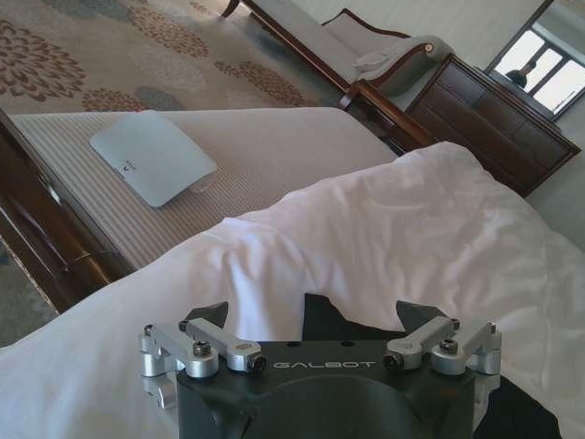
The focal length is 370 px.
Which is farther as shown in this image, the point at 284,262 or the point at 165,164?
the point at 165,164

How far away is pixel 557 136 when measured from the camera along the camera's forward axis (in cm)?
254.6

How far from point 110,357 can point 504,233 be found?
1020mm

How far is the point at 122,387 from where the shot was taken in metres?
0.240

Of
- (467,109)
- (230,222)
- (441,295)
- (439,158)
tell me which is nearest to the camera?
(230,222)

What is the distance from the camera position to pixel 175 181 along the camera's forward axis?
0.659 m

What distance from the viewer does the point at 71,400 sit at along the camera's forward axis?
217 mm

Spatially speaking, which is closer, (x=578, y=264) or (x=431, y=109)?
(x=578, y=264)

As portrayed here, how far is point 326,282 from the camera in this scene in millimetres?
438

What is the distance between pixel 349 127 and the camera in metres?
1.572

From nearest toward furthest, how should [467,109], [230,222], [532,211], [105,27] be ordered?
[230,222] < [532,211] < [105,27] < [467,109]

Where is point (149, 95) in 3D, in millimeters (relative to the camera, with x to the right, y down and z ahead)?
(-687, -597, 1778)

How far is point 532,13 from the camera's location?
9.179ft

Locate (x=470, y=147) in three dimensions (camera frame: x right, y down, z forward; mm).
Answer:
(1371, -553, 2843)

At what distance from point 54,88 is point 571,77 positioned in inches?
132.53

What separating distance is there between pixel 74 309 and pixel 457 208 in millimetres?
905

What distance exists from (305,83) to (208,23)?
919 mm

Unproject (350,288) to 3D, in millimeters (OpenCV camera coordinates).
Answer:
(73, 87, 464)

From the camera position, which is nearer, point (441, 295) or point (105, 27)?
point (441, 295)

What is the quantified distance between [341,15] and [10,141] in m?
3.628

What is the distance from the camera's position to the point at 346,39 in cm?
341.8

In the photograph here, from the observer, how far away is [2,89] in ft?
4.246

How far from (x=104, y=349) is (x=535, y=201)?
3610mm
